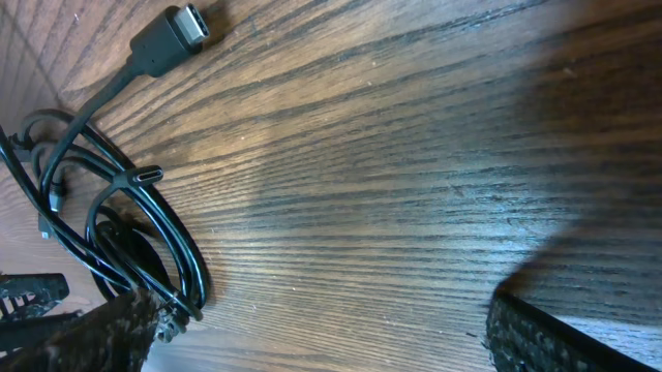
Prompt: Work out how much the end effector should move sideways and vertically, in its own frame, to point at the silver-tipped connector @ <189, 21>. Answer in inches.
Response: left by 1.4, then up by 2.9

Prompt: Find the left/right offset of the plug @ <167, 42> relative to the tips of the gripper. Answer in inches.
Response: left by 1.7

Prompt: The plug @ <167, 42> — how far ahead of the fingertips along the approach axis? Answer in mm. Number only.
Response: 27

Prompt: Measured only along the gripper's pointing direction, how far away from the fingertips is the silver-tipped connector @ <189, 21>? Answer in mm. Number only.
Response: 25

